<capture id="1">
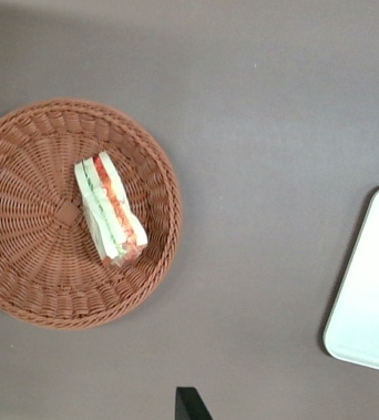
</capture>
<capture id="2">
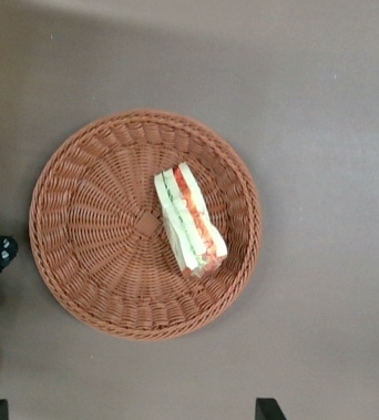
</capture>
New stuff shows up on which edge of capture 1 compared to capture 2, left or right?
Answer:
right
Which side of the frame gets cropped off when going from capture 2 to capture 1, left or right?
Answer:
left
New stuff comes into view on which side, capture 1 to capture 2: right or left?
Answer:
left
